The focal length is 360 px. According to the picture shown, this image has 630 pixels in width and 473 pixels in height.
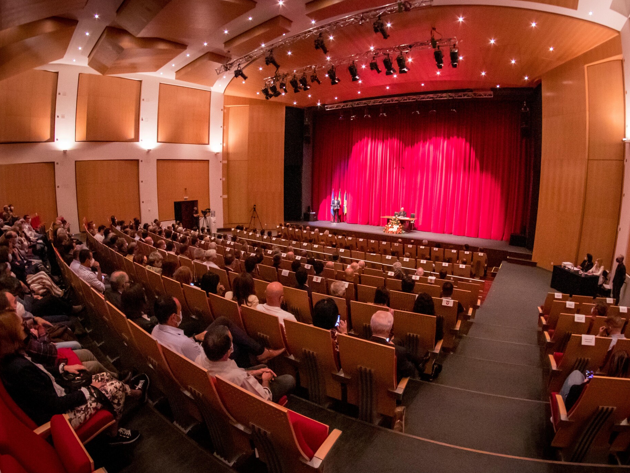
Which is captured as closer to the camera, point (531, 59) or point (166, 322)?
point (166, 322)

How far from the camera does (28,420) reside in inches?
90.0

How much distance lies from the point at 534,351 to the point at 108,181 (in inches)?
599

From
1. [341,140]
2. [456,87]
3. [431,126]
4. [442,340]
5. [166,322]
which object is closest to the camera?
[166,322]

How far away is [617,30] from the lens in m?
6.94

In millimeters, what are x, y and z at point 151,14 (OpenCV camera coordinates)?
(-3354, -4610, 7897)

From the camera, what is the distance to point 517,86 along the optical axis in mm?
11487

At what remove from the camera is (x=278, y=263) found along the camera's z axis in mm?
6260

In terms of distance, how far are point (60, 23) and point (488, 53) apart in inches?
404

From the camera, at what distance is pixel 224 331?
2412mm

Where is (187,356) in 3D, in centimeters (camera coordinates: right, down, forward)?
(-99, 95, 292)

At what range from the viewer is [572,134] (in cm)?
856

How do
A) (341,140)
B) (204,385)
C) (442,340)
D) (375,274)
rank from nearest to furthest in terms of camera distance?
1. (204,385)
2. (442,340)
3. (375,274)
4. (341,140)

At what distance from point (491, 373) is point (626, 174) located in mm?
6803

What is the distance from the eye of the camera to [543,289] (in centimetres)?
797

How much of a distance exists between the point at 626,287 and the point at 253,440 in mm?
8374

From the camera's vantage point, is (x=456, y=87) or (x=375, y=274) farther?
(x=456, y=87)

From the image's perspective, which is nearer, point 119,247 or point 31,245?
point 119,247

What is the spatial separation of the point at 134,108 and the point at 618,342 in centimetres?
1633

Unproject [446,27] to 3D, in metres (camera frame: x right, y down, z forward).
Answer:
(3.00, -4.72, 7.87)

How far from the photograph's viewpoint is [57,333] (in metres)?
4.12

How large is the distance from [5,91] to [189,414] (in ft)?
48.5

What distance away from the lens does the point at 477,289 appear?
5.78m
